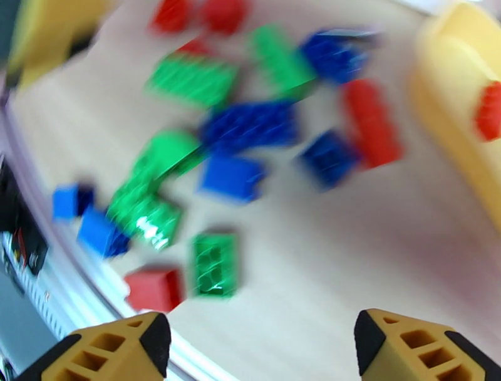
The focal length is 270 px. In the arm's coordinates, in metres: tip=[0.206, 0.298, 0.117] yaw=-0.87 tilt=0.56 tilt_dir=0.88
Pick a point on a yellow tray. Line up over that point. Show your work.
Yellow tray: pixel (453, 77)
Spot straight below the gripper: (278, 270)
Error right in the picture ~ 0.180 m
Error up in the picture ~ 0.170 m
Picture right, in the arm's axes = (cos(yaw), sin(yaw)) = (cos(-0.87), sin(-0.87)) = (0.645, -0.764)
Picture up, in the arm's axes = (-sin(yaw), cos(yaw)) = (0.764, 0.645)
Move = error right * picture right + error up * picture up = 0.180 * (0.645, -0.764) + 0.170 * (0.764, 0.645) = (0.246, -0.028) m
New position = tip + move = (0.206, 0.298) + (0.246, -0.028) = (0.452, 0.270) m
Length of the move = sqrt(0.246**2 + (-0.028)**2) = 0.248 m
Lined up to begin with (within 0.02 m)? 0.248 >= 0.02, so no
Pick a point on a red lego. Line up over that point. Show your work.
Red lego: pixel (223, 16)
Spot straight below the gripper: (278, 270)
Error right in the picture ~ -0.038 m
Error up in the picture ~ 0.209 m
Picture right, in the arm's axes = (cos(yaw), sin(yaw)) = (cos(-0.87), sin(-0.87)) = (0.645, -0.764)
Picture up, in the arm's axes = (-sin(yaw), cos(yaw)) = (0.764, 0.645)
Move = error right * picture right + error up * picture up = -0.038 * (0.645, -0.764) + 0.209 * (0.764, 0.645) = (0.135, 0.164) m
New position = tip + move = (0.206, 0.298) + (0.135, 0.164) = (0.341, 0.462) m
Length of the move = sqrt(0.135**2 + 0.164**2) = 0.212 m
Lined up to begin with (within 0.02 m)? 0.212 >= 0.02, so no
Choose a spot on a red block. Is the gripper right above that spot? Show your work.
Red block: pixel (155, 289)
Spot straight below the gripper: (278, 270)
Error right in the picture ~ -0.090 m
Error up in the picture ~ -0.013 m
Picture right, in the arm's axes = (cos(yaw), sin(yaw)) = (cos(-0.87), sin(-0.87)) = (0.645, -0.764)
Picture up, in the arm's axes = (-sin(yaw), cos(yaw)) = (0.764, 0.645)
Move = error right * picture right + error up * picture up = -0.090 * (0.645, -0.764) + (-0.013) * (0.764, 0.645) = (-0.068, 0.060) m
New position = tip + move = (0.206, 0.298) + (-0.068, 0.060) = (0.138, 0.358) m
Length of the move = sqrt((-0.068)**2 + 0.060**2) = 0.091 m
Lined up (within 0.02 m)? 0.091 >= 0.02, so no
